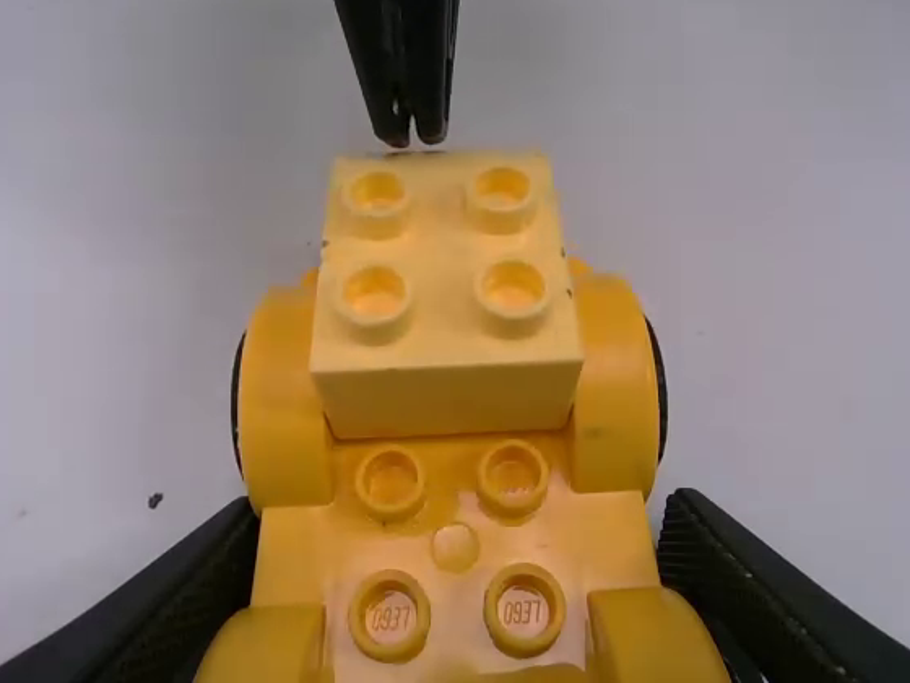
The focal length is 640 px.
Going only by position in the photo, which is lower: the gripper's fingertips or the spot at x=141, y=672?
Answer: The spot at x=141, y=672
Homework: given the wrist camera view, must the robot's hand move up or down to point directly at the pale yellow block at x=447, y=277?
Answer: Up
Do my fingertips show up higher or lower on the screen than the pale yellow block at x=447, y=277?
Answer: Lower
